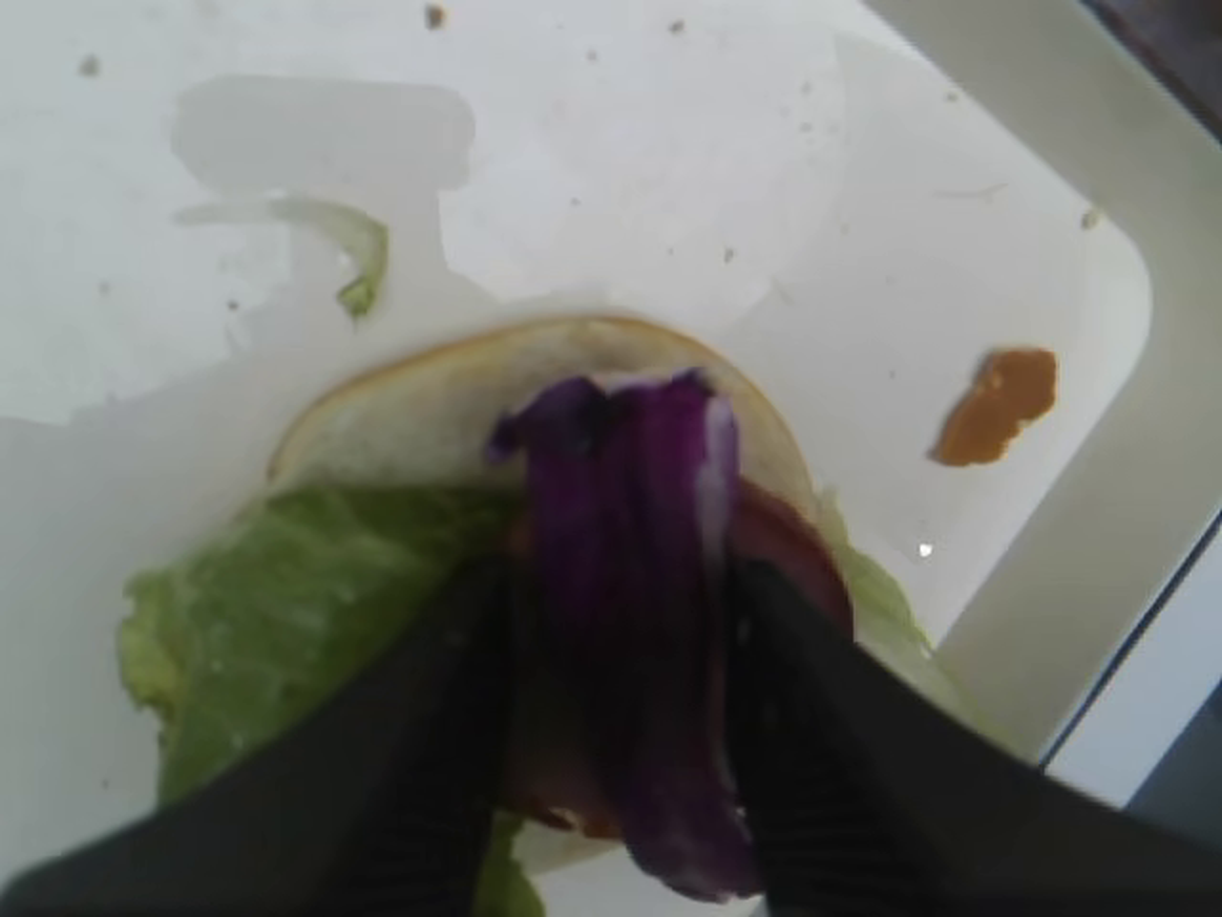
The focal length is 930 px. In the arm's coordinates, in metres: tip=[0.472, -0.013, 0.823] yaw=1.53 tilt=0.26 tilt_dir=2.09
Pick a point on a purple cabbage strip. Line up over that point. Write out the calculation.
Purple cabbage strip: at (631, 574)
Going straight down, the gripper lands at: (621, 630)
Gap right in the image ≈ -0.002 m
Gap up in the image ≈ 0.013 m
Image right, in the arm's axes = (cos(yaw), sin(yaw)) = (cos(1.53), sin(1.53)) = (0.041, 0.999)
Image up, in the arm's axes = (-sin(yaw), cos(yaw)) = (-0.999, 0.041)
Move = gap right * image right + gap up * image up = -0.002 * (0.041, 0.999) + 0.013 * (-0.999, 0.041) = (-0.013, -0.001) m
New position = tip + move = (0.472, -0.013) + (-0.013, -0.001) = (0.459, -0.014) m
Length of the move = sqrt((-0.013)^2 + (-0.001)^2) = 0.013 m
Lined up already (within 0.02 m)? 0.013 < 0.02, so yes
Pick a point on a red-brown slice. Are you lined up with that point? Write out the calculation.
Red-brown slice: at (795, 554)
Going straight down, the gripper lands at: (621, 630)
Gap right in the image ≈ 0.024 m
Gap up in the image ≈ 0.009 m
Image right, in the arm's axes = (cos(yaw), sin(yaw)) = (cos(1.53), sin(1.53)) = (0.041, 0.999)
Image up, in the arm's axes = (-sin(yaw), cos(yaw)) = (-0.999, 0.041)
Move = gap right * image right + gap up * image up = 0.024 * (0.041, 0.999) + 0.009 * (-0.999, 0.041) = (-0.008, 0.024) m
New position = tip + move = (0.472, -0.013) + (-0.008, 0.024) = (0.464, 0.011) m
Length of the move = sqrt((-0.008)^2 + 0.024^2) = 0.025 m
Lined up (within 0.02 m)? 0.025 >= 0.02, so no
